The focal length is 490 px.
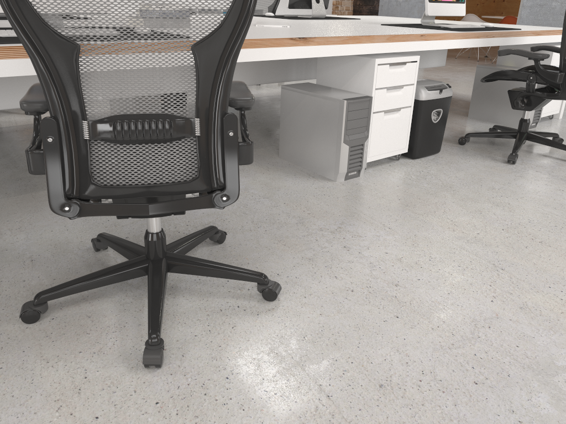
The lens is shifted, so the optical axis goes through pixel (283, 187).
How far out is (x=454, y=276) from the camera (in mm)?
1803

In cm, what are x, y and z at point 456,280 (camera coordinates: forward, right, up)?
(178, 63, -34)

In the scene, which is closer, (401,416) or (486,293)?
(401,416)

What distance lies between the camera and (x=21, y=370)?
1.29 meters

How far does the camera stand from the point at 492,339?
4.83ft

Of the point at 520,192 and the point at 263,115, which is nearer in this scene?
the point at 520,192

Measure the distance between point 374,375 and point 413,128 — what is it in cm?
202

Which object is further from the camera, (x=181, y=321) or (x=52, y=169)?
(x=181, y=321)

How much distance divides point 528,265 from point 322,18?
3043mm

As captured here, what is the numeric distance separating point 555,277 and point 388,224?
0.68 m

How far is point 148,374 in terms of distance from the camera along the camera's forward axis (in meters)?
1.29

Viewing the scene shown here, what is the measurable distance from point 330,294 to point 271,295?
21 cm

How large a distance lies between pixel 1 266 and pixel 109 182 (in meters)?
0.84

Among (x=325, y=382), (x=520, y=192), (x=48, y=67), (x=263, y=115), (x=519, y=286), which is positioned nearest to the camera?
(x=48, y=67)

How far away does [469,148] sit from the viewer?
3398mm

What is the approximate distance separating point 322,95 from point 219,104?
1452 mm

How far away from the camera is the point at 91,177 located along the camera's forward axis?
1211mm

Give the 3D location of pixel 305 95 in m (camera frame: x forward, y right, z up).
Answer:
(2.75, 0.13, 0.52)

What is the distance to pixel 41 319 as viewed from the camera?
1.49 meters

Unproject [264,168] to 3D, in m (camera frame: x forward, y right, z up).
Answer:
(2.88, -0.11, 0.11)

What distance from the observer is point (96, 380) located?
1.27 m

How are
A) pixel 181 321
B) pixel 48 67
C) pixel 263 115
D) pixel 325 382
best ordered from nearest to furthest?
pixel 48 67, pixel 325 382, pixel 181 321, pixel 263 115

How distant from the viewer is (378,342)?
145 cm
